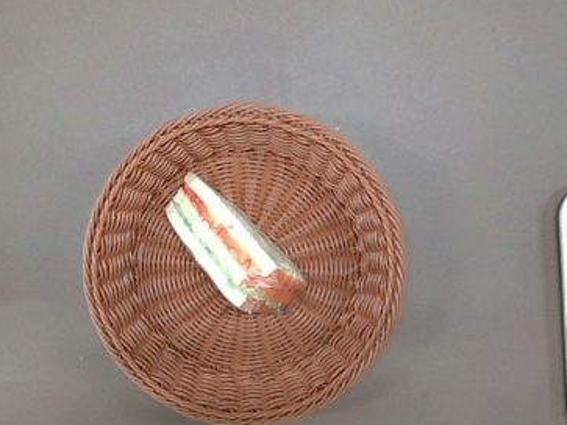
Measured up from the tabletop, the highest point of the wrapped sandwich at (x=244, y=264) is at 0.129 m.
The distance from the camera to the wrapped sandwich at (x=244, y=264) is 0.482 m.
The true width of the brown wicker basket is 0.289 m.
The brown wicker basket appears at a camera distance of 0.600 m.
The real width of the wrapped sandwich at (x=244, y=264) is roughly 0.054 m.
